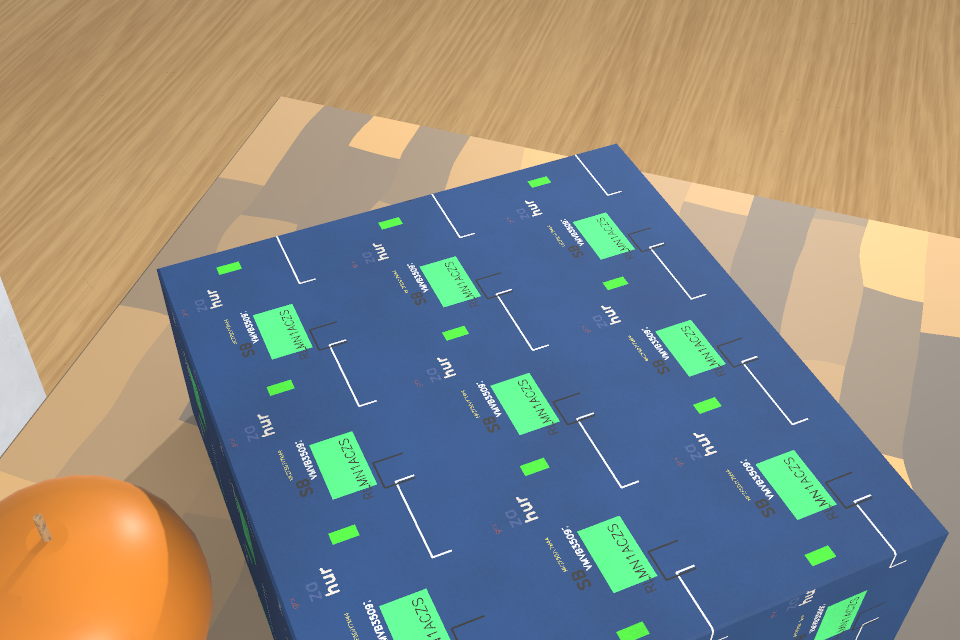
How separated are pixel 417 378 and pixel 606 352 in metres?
0.061

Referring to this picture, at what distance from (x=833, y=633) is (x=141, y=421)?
0.263 m

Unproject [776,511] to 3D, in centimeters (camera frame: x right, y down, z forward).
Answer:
(8.4, 5.4, 33.4)

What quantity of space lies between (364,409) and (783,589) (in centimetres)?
13.2

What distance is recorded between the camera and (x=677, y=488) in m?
0.340

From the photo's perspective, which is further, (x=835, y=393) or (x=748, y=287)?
(x=748, y=287)

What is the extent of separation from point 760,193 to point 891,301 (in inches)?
48.58

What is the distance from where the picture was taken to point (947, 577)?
1.343 ft

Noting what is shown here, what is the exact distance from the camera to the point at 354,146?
0.576 meters

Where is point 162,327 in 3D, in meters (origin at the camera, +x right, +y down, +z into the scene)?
(-0.131, 0.003, 0.489)

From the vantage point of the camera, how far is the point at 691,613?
12.25 inches

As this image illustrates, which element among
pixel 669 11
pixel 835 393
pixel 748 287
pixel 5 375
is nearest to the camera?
pixel 835 393

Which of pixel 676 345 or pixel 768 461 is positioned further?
pixel 676 345

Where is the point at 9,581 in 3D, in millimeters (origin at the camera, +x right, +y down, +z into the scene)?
(-128, 71, 323)

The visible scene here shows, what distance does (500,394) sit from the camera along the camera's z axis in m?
0.364

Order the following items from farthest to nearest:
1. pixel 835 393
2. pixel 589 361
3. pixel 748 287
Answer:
1. pixel 748 287
2. pixel 835 393
3. pixel 589 361

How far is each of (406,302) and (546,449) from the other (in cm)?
7.5

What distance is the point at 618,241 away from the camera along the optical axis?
1.357 feet

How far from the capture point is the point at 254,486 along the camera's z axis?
33.8 centimetres

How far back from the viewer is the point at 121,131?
70.51 inches

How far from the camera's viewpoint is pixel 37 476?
17.14 inches

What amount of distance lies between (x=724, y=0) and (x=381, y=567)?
1.918 meters

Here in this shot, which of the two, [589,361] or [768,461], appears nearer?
[768,461]
